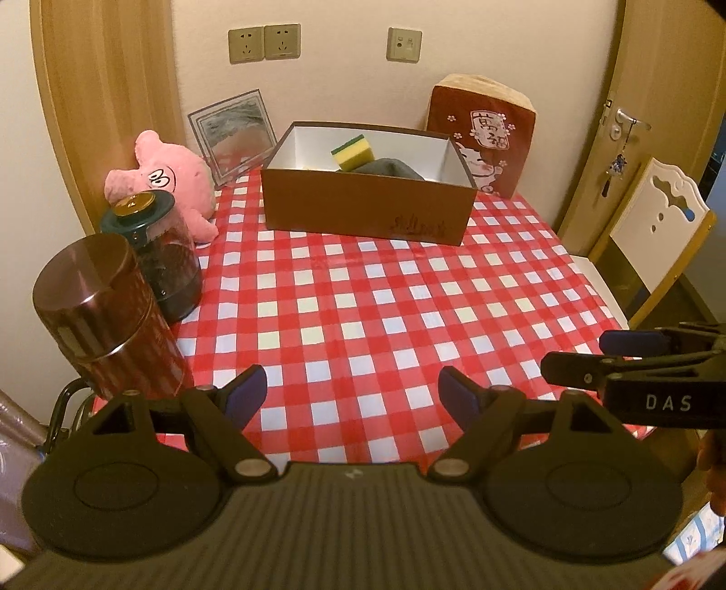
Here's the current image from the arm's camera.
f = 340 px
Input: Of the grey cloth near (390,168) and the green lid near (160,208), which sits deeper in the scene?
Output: the grey cloth
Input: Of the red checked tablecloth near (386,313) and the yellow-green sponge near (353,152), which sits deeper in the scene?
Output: the yellow-green sponge
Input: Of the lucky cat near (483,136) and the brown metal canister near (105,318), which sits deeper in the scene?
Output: the lucky cat
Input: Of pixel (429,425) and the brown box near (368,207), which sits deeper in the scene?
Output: the brown box near (368,207)
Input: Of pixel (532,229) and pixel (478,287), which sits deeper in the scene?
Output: pixel (532,229)
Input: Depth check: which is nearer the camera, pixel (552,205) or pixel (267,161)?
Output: pixel (267,161)
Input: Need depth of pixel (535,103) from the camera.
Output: ~80.7 cm
